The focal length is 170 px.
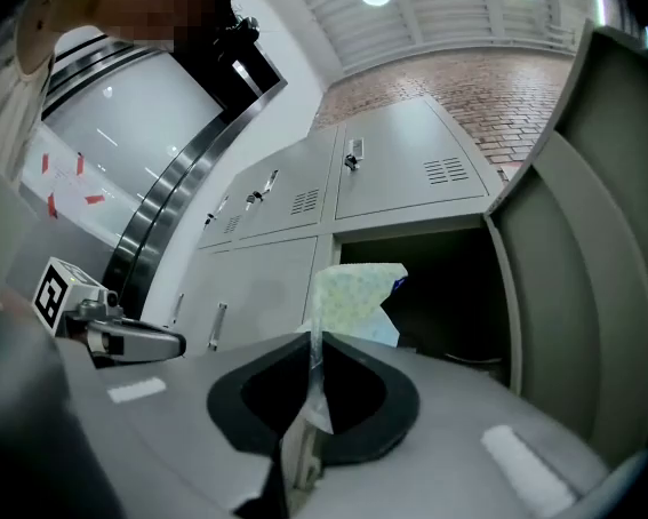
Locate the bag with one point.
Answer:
(353, 300)

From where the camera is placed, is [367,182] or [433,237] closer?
[433,237]

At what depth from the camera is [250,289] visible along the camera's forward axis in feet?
1.113

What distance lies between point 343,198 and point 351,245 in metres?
0.097

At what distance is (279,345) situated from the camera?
88 millimetres

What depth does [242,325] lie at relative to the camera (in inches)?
12.16

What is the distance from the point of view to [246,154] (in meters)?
0.853

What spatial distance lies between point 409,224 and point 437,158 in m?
0.160

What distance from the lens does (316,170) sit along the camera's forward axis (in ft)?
1.371

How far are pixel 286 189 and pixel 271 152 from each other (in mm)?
854

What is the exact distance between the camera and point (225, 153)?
731 mm

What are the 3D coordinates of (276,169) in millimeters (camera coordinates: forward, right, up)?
(540, -167, 309)

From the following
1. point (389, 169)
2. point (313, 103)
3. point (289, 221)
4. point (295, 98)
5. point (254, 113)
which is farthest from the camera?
point (313, 103)

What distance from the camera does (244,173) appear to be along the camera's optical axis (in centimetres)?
70.0

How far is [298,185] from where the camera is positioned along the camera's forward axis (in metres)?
0.424

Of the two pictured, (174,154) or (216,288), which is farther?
(174,154)

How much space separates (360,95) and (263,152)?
1.571m

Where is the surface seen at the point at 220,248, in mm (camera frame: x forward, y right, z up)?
(483, -320, 31)
